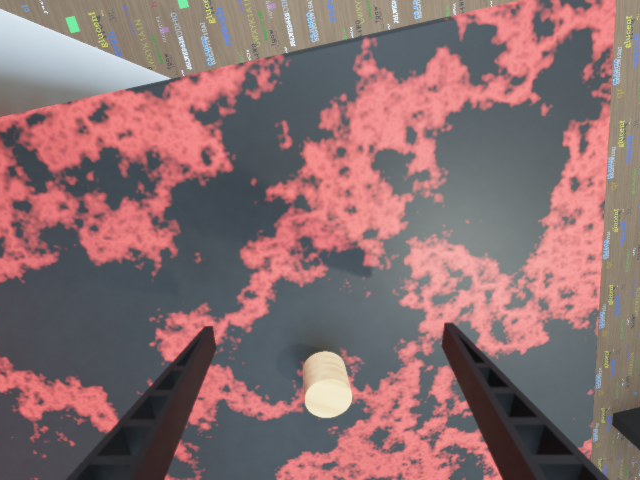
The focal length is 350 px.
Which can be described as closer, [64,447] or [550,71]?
[550,71]

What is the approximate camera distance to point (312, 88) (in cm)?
15.4

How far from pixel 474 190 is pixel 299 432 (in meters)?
0.170

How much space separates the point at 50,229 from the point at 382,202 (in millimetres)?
157

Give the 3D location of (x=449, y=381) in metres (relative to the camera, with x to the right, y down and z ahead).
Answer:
(0.077, 0.084, 0.211)

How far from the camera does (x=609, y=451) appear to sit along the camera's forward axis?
1.622 meters

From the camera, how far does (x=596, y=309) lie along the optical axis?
0.672 feet

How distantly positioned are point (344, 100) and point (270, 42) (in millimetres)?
974

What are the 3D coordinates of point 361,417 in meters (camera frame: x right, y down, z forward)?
(0.025, 0.107, 0.214)

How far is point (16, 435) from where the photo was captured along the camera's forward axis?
195 mm

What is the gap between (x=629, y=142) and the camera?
1.176 meters

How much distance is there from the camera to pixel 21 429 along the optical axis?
0.636 ft

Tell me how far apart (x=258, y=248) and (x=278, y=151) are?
0.048m

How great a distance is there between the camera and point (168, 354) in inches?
7.40

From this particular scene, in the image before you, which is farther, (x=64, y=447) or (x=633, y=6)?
(x=633, y=6)

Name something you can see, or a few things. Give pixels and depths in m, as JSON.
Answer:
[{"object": "cylinder", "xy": [326, 385], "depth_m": 0.177}]

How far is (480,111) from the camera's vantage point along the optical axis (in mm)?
164
